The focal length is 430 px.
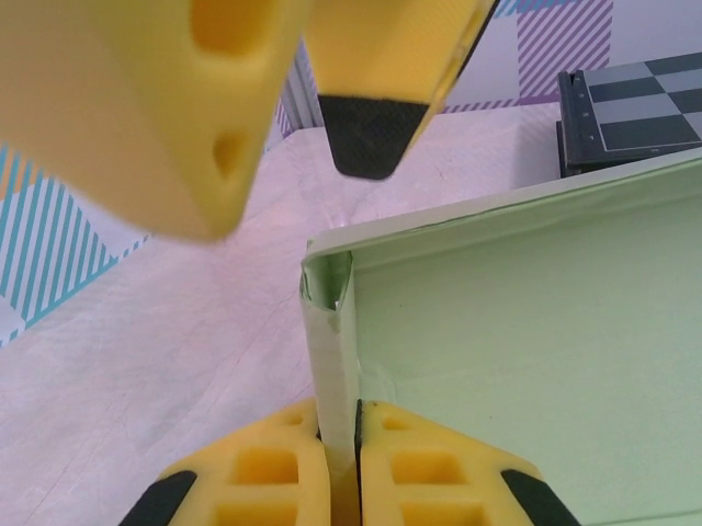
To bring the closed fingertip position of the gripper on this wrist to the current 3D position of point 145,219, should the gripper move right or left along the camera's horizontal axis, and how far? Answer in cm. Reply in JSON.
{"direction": "left", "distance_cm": 2.3}

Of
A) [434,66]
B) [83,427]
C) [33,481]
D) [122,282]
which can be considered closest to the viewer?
[434,66]

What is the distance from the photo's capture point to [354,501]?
0.071m

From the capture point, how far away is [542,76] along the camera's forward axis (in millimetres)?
474

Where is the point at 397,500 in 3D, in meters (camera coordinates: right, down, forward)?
(0.007, 0.032, 0.057)

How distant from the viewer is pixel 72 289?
36.9 centimetres

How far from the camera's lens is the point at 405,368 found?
0.355 feet

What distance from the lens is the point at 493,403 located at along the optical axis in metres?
0.111

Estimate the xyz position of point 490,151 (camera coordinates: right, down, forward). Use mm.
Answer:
(122, -94, 359)

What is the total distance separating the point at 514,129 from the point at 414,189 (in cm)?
12.7

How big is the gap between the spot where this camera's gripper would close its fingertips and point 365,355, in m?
0.019

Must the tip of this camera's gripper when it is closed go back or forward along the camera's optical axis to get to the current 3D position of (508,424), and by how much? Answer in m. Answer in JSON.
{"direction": "forward", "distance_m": 0.019}

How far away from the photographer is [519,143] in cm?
35.9

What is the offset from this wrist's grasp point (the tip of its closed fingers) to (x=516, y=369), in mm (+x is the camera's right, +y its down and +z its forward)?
(43, -8, 16)

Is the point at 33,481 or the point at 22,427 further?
the point at 22,427

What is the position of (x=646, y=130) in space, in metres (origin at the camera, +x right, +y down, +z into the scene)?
(0.163, -0.072, 0.230)

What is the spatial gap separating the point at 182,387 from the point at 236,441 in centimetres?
16.2

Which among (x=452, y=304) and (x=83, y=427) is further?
(x=83, y=427)

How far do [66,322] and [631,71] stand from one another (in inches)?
17.62

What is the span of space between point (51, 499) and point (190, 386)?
0.070 metres

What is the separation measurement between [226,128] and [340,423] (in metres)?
0.048

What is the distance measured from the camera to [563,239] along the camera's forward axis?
10.3cm

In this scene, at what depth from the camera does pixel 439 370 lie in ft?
0.356

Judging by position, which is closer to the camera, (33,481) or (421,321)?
(421,321)

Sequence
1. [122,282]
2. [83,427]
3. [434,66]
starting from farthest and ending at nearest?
1. [122,282]
2. [83,427]
3. [434,66]

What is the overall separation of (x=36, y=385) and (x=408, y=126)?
0.876 feet

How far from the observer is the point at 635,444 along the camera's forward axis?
114 millimetres
